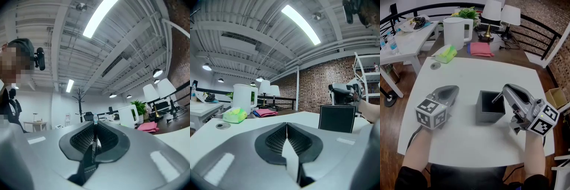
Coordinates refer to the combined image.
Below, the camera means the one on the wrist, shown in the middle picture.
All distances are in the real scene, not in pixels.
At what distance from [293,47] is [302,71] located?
4.057 feet

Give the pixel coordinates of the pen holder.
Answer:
(337, 119)

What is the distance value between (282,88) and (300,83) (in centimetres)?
139.8

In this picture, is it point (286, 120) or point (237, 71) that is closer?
point (286, 120)

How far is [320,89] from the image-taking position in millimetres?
2110

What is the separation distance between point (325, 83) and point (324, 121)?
8.008 feet

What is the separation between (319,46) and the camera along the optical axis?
156.5 centimetres

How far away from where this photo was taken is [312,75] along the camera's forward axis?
2.381m

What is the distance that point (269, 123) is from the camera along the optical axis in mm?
285

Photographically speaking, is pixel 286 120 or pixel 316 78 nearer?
pixel 286 120

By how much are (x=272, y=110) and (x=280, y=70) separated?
4.037 meters

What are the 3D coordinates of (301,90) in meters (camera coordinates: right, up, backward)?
(0.839, 0.213, -2.704)

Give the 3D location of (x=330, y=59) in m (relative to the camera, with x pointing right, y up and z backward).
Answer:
(1.970, 1.530, -1.775)

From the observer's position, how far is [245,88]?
0.381 metres

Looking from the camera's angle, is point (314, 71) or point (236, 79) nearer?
point (314, 71)

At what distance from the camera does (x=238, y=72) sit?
3.734m

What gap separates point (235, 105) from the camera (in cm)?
31.8

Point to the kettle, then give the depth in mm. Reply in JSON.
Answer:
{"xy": [244, 98], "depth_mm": 369}

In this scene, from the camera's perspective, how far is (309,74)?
2497 millimetres
